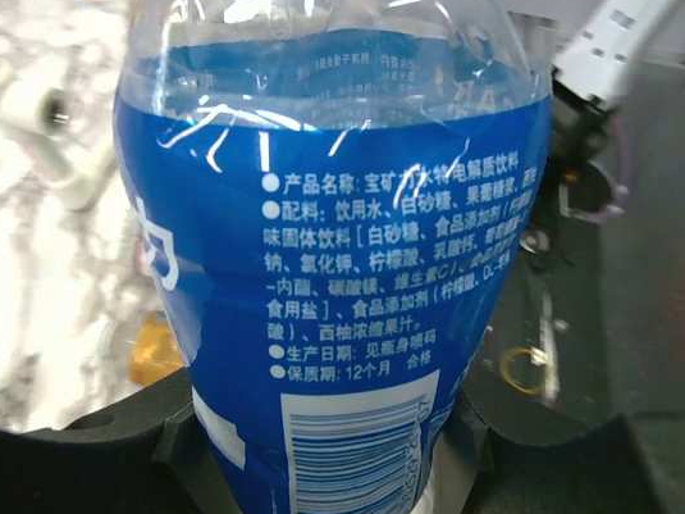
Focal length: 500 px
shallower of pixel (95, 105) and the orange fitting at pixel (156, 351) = the orange fitting at pixel (156, 351)
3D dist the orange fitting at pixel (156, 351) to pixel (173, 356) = 1.4 cm
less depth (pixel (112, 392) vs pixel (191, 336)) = pixel (191, 336)
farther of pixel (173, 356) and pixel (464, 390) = pixel (173, 356)
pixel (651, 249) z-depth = 54.7 cm
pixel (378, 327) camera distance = 6.1 cm
